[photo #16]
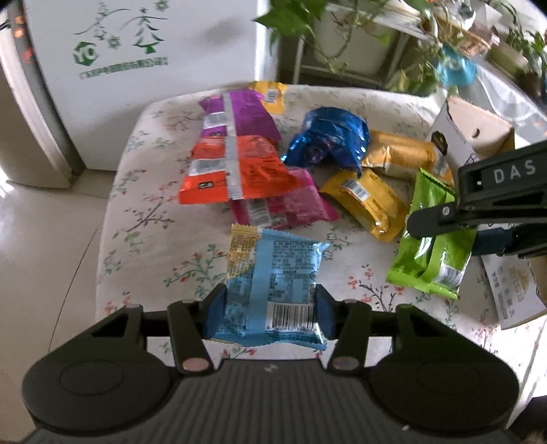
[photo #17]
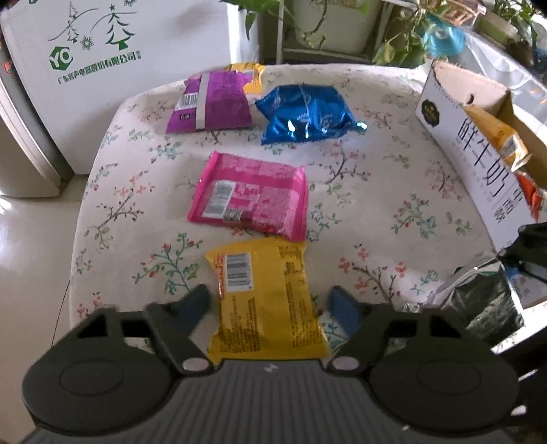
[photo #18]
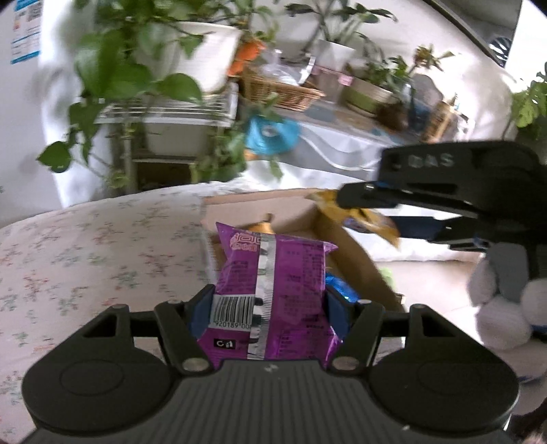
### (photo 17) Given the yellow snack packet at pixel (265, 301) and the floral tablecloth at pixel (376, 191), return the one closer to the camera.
The yellow snack packet

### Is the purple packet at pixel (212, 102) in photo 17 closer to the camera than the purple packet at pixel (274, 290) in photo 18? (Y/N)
N

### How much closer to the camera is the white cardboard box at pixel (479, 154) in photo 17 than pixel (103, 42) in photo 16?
4.0 inches

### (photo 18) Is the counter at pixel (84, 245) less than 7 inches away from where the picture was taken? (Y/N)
N

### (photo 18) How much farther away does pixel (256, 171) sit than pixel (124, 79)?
12.0 inches

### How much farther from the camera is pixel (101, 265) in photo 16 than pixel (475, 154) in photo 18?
4.6 inches

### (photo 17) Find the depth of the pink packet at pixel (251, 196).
7.3 inches

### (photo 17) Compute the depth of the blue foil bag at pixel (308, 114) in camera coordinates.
7.5 inches

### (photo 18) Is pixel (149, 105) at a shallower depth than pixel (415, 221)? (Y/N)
N

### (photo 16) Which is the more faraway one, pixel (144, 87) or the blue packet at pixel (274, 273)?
Pixel (144, 87)

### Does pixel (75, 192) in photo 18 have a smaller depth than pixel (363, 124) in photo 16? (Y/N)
N

